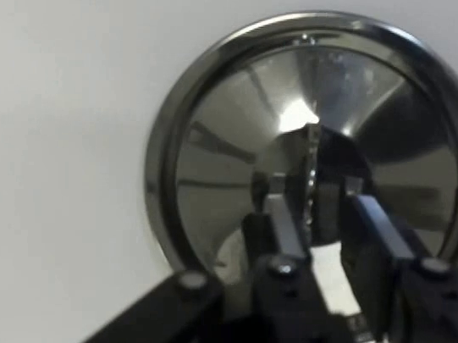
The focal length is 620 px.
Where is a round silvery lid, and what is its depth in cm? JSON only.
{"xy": [318, 102], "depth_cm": 17.9}
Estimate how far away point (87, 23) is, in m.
0.194
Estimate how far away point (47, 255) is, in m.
0.209
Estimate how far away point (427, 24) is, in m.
0.176
